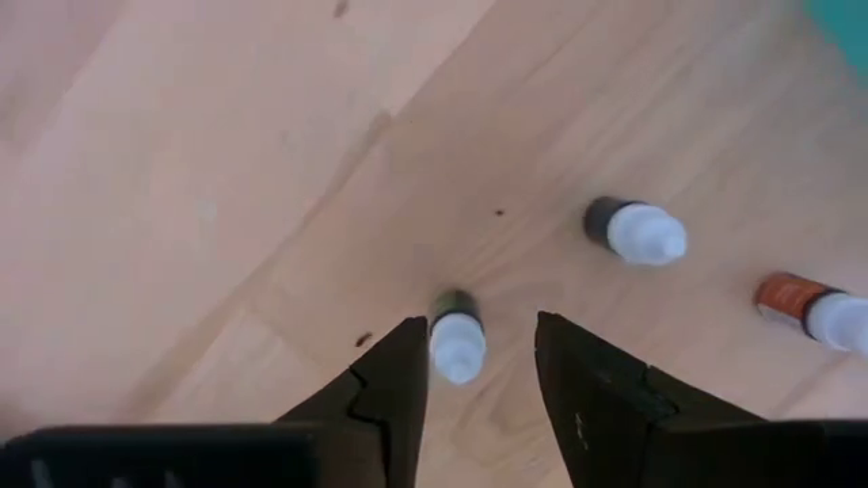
> What lateral and vertical jog brings the TCP onto the line toward the white cap near column 456, row 346 (cm)? Answer in a sentence.
In the wrist camera view, aligning the jaws with the white cap near column 456, row 346 takes a move of 0.5 cm to the left and 1.5 cm down.
> I need to line up with the tiny bottle near column 800, row 302. How far sideways (cm)? Answer in a sentence.
The TCP must translate sideways to align with the tiny bottle near column 800, row 302, by 11.4 cm to the right.
> Please tell me the depth of the tiny bottle near column 800, row 302 as seen from the camera. In cm, please. Answer in a sentence.
The distance between the lens and the tiny bottle near column 800, row 302 is 14.8 cm.
> How far is the white cap near column 456, row 346 from where the picture was taken (cm)? Answer in a sentence.
From where the picture was taken, the white cap near column 456, row 346 is about 12.8 cm away.
